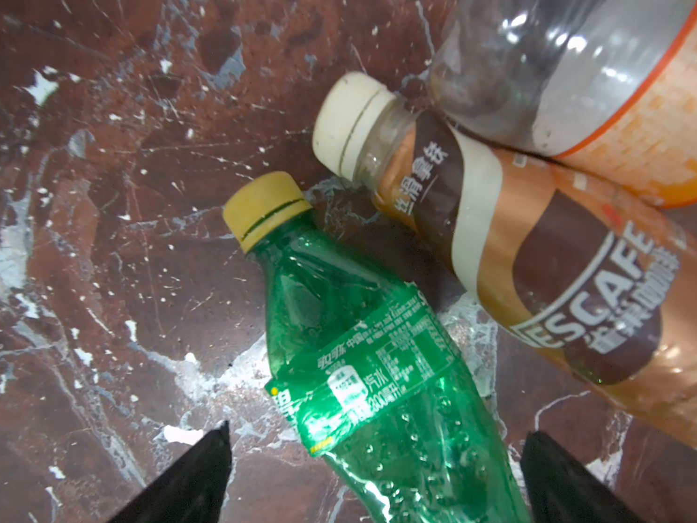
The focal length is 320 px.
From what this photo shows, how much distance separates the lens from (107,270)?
15.3cm

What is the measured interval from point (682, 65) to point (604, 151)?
0.073 ft

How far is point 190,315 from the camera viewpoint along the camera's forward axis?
0.505 ft

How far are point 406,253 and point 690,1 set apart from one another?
4.08 inches

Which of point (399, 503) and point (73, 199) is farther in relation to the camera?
point (73, 199)

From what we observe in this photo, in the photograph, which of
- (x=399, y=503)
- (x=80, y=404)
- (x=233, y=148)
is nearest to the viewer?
(x=399, y=503)

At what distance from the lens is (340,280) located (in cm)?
11.3

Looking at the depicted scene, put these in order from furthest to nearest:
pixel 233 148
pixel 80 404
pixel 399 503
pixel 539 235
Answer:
1. pixel 80 404
2. pixel 233 148
3. pixel 399 503
4. pixel 539 235

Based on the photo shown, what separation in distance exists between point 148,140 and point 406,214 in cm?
11.2

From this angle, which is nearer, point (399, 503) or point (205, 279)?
point (399, 503)

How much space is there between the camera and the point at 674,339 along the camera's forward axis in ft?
0.255

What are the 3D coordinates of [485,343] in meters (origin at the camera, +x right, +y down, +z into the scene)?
(0.066, 0.037, 0.145)

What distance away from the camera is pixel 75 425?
0.561 ft

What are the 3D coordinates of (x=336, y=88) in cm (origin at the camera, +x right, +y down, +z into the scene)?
(-0.4, -5.2, 10.3)

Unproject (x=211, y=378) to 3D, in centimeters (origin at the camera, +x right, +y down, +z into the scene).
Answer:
(-6.6, 5.4, 16.0)

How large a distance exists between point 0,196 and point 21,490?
0.479 ft

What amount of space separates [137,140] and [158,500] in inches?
5.00

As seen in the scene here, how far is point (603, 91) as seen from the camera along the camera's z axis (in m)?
0.076

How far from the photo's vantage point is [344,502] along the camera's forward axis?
6.66 inches

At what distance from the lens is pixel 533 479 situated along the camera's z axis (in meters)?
0.085

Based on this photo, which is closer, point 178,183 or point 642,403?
point 642,403

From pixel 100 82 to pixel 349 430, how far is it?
0.161 metres

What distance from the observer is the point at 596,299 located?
0.265 feet
